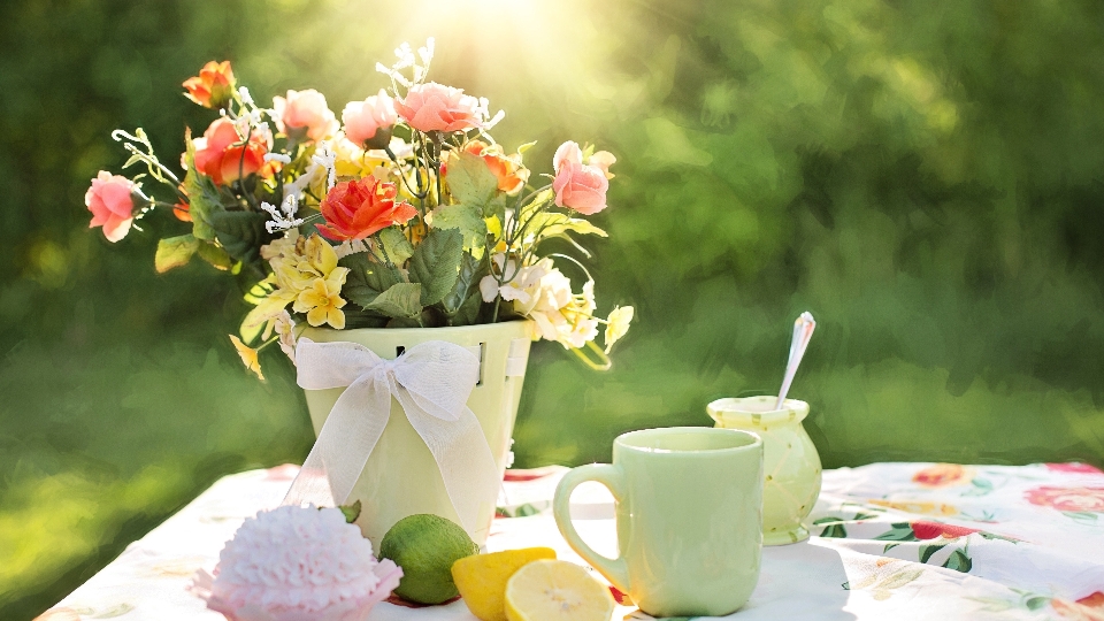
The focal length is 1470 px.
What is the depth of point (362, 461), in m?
0.92
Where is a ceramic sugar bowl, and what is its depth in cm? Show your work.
Pixel: (777, 461)
Edges: (757, 397), (803, 539)
Size in the image = √((803 - 757)² + (539 - 397)²) = 149 px
True size ≈ 9.9 cm
Distance = focal length · true size / size in the image = 1470 · 9.9 / 149 = 97.7 cm
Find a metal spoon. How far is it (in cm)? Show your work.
Pixel: (796, 352)
Edges: (777, 408), (807, 311)
Size in the image = √((807 - 777)² + (408 - 311)²) = 102 px
True size ≈ 7.0 cm
Distance = focal length · true size / size in the image = 1470 · 7.0 / 102 = 100.9 cm
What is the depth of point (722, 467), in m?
0.81
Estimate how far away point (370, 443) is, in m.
0.92
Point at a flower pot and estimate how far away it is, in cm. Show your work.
Pixel: (406, 450)
Edges: (362, 530), (493, 323)
Size in the image = √((493 - 362)² + (530 - 323)²) = 245 px
True size ≈ 15.6 cm
Distance = focal length · true size / size in the image = 1470 · 15.6 / 245 = 93.6 cm
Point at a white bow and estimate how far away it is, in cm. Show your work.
Pixel: (370, 409)
Edges: (299, 384), (485, 439)
Size in the image = √((485 - 299)² + (439 - 384)²) = 194 px
True size ≈ 12.1 cm
Distance = focal length · true size / size in the image = 1470 · 12.1 / 194 = 91.7 cm
